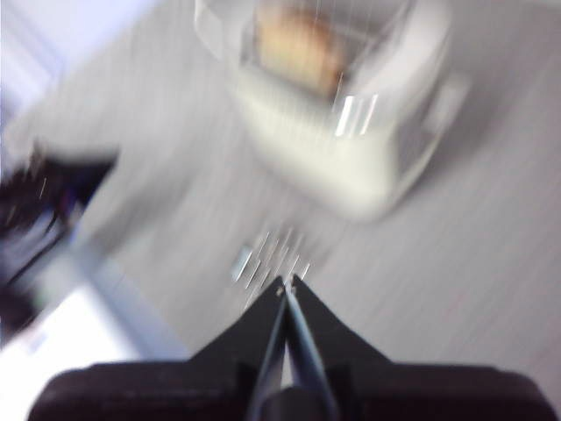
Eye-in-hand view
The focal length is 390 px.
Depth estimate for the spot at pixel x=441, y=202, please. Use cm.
50.7
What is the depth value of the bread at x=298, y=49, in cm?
43.9
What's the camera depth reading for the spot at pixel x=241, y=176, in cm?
61.4
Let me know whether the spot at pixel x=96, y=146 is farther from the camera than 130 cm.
no
